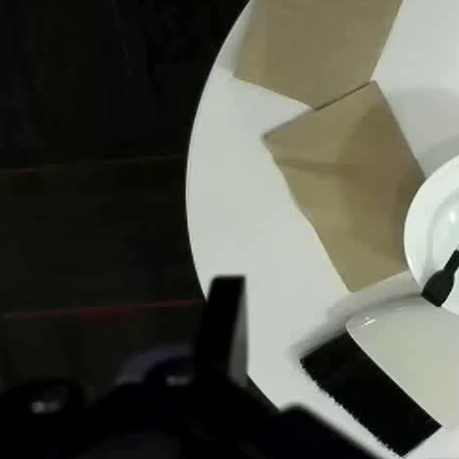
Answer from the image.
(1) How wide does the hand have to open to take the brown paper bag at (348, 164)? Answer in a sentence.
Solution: It measures about 10.4 centimeters.
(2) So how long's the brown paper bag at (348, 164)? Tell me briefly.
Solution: Best guess, 15.9 centimeters.
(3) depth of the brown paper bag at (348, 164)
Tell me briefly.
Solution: About 60.7 centimeters from the camera.
